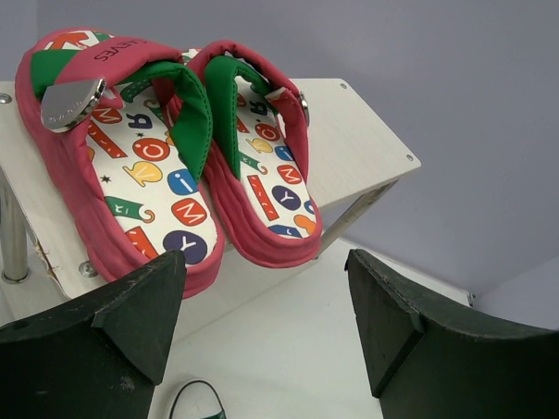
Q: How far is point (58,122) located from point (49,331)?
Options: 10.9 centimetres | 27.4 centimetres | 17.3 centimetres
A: 17.3 centimetres
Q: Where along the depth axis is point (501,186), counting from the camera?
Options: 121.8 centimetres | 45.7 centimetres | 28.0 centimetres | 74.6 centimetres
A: 74.6 centimetres
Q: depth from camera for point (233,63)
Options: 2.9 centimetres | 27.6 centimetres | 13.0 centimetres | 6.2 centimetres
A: 27.6 centimetres
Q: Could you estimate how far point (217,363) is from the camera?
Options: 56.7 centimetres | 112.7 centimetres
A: 56.7 centimetres
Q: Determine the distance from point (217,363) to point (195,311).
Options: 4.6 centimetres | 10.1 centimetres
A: 10.1 centimetres
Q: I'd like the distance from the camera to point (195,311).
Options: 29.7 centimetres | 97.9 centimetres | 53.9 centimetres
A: 53.9 centimetres
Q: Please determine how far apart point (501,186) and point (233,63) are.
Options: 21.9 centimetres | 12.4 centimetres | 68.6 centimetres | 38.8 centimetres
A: 68.6 centimetres
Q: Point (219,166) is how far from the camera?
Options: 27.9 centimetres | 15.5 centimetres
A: 27.9 centimetres
